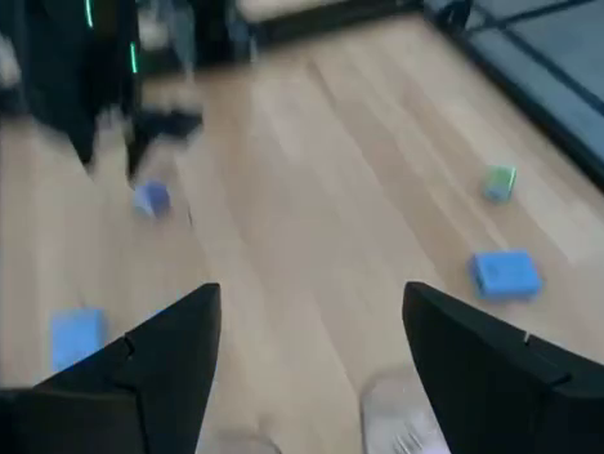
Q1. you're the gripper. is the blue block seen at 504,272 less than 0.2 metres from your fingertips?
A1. no

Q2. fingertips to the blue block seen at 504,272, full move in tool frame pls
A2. right 0.220 metres; down 0.135 metres; forward 0.288 metres

